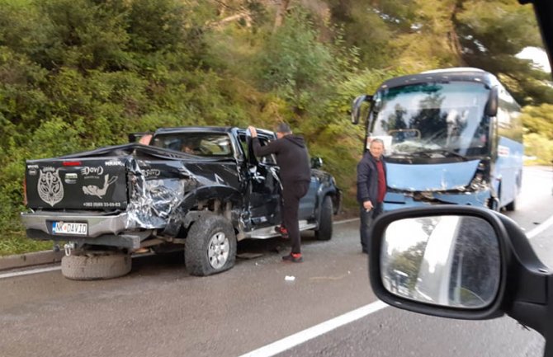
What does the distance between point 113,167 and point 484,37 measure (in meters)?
20.6

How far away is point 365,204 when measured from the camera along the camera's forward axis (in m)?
7.91

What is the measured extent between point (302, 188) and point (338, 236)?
310 cm

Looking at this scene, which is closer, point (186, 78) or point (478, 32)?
point (186, 78)

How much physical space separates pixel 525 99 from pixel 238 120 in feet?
42.6

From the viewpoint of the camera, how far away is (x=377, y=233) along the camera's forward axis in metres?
1.75

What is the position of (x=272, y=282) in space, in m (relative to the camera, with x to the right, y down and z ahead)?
(-0.05, 1.30, 6.19)

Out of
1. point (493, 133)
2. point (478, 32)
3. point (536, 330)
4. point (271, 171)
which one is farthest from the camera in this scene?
point (478, 32)

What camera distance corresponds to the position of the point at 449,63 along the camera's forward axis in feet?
73.1

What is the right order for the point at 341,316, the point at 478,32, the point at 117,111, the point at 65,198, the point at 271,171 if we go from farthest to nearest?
the point at 478,32 > the point at 117,111 > the point at 271,171 > the point at 65,198 > the point at 341,316

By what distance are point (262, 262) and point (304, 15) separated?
11368 millimetres

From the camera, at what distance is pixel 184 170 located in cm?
619

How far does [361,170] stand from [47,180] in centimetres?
457

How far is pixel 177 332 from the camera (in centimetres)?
437

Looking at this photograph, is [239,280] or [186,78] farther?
[186,78]

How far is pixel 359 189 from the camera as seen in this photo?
7984 mm

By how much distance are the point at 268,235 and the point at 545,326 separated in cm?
648

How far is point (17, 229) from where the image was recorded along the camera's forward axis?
8.12 m

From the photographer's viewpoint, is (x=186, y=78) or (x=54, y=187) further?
(x=186, y=78)

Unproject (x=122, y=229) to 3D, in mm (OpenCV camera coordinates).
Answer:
(-1727, 574, 5570)

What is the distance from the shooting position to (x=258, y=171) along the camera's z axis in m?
7.55

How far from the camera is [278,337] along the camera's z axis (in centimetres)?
428

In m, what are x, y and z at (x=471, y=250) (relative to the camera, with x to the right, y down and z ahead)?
(0.63, 0.23, 1.59)
